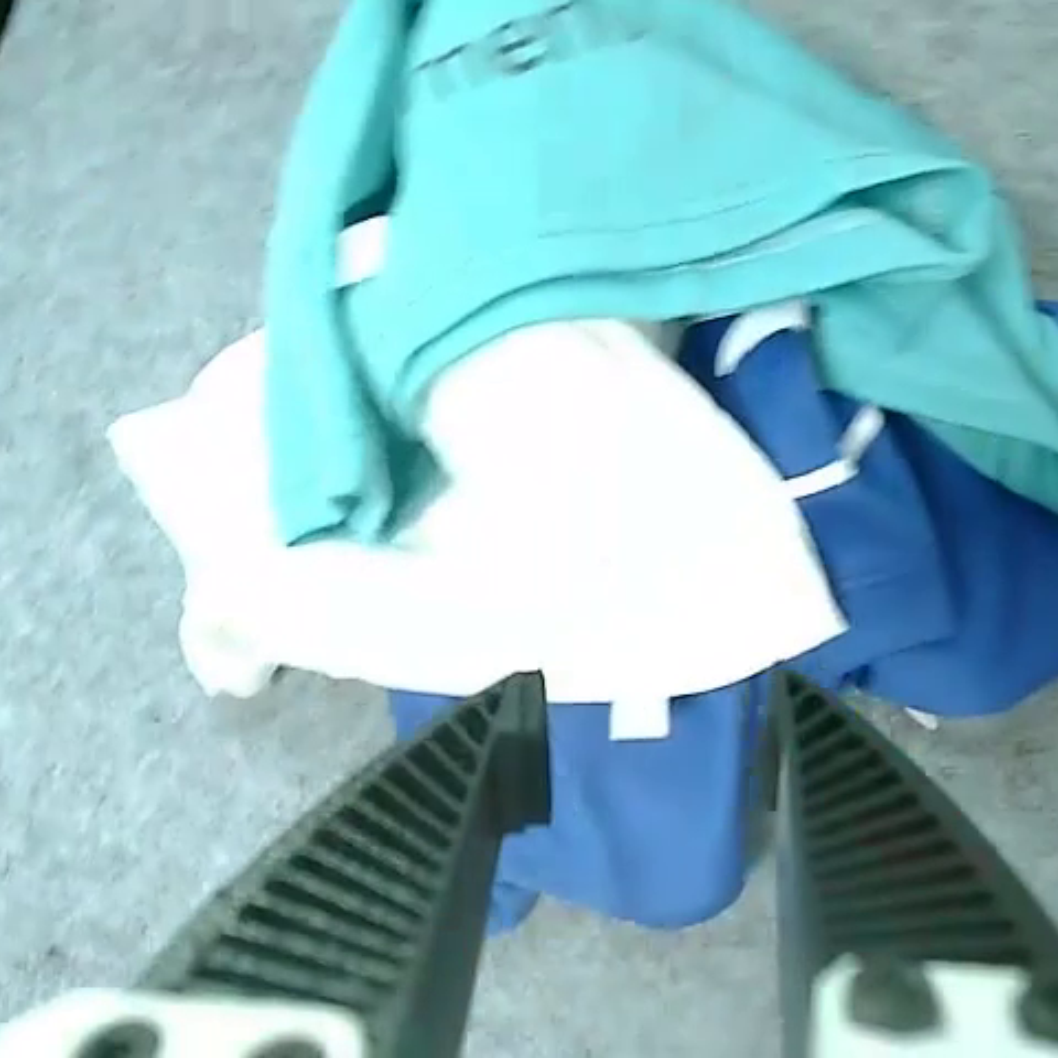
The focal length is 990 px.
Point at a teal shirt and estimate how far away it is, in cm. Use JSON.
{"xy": [631, 159], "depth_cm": 21.6}
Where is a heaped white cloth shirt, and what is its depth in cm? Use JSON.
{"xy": [616, 545], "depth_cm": 23.3}
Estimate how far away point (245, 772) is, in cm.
31.5
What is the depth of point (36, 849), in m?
0.325
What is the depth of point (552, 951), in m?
0.288
